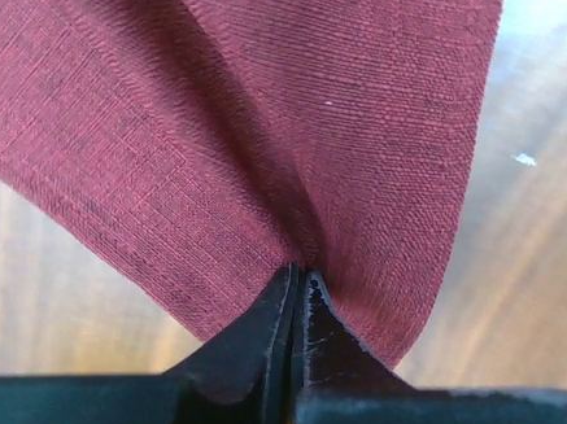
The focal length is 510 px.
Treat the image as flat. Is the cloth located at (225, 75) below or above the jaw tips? In the image, the cloth located at (225, 75) is above the jaw tips.
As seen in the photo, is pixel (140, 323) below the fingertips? Yes.
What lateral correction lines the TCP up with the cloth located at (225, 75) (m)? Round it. Roughly 0.02 metres to the left.
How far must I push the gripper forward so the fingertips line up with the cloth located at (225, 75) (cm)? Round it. 3 centimetres or so.
